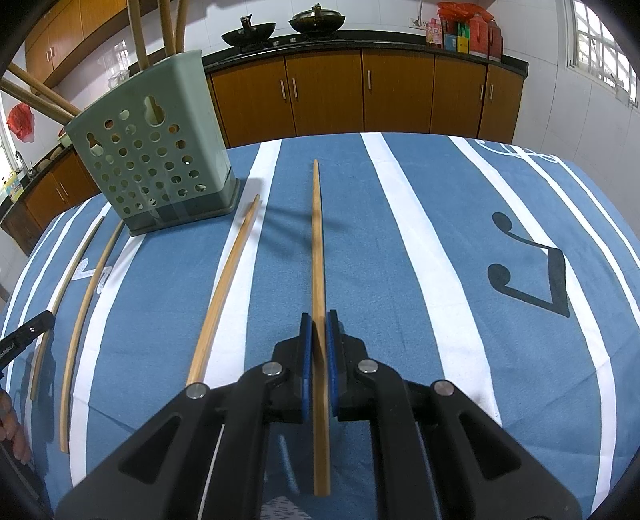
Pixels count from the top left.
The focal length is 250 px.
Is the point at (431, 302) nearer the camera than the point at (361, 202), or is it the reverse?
The point at (431, 302).
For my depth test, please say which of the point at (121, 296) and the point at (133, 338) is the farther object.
The point at (121, 296).
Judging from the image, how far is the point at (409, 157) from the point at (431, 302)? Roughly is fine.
About 182 mm.
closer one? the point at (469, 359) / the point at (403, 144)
The point at (469, 359).
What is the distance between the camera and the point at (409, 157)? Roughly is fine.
About 245 mm.
